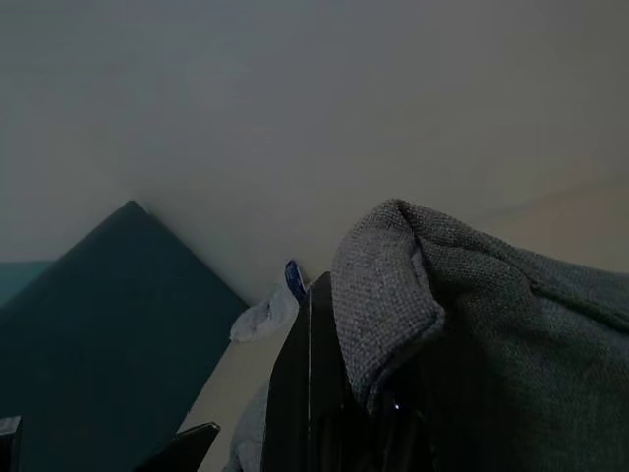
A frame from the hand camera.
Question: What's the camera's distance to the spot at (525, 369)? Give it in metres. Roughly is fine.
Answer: 0.09 m

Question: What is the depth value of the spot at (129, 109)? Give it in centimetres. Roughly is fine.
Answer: 88 cm

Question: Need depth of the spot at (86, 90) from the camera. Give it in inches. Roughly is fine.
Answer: 35 in

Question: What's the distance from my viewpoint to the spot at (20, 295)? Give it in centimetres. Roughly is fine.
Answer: 88 cm

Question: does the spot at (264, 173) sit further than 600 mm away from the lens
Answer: yes

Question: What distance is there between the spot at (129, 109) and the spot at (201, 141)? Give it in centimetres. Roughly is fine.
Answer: 18 cm

